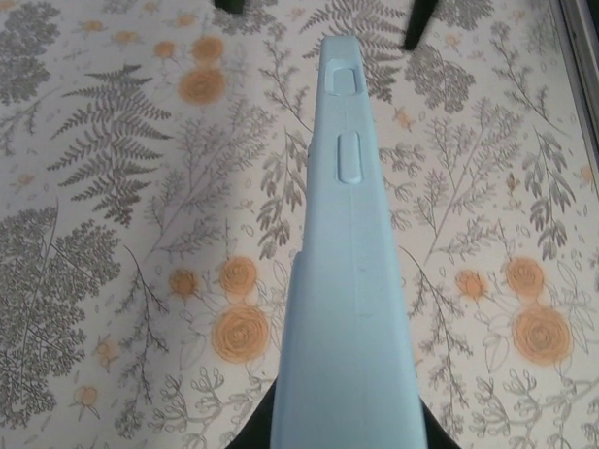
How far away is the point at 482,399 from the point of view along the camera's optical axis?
26.0 cm

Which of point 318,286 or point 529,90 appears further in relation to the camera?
point 529,90

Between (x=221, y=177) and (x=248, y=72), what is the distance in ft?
0.34

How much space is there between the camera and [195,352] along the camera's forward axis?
0.944ft

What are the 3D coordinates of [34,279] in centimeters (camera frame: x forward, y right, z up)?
(31.8, -19.1, -4.0)

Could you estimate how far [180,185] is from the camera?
0.34 meters

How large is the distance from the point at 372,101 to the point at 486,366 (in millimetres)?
223

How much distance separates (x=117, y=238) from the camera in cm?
32.5

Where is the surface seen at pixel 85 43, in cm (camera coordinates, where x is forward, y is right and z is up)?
(40.1, -19.6, 16.7)

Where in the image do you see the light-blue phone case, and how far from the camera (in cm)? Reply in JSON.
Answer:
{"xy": [351, 285], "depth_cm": 6.4}

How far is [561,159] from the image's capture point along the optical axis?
0.32m

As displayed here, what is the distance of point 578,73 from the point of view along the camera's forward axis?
0.34 metres

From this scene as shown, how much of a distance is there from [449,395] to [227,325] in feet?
0.51

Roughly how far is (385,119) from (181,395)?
255 millimetres

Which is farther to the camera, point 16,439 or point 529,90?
point 529,90

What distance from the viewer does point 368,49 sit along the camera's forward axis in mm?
371

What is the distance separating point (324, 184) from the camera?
8.1cm

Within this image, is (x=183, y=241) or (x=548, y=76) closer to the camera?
(x=183, y=241)
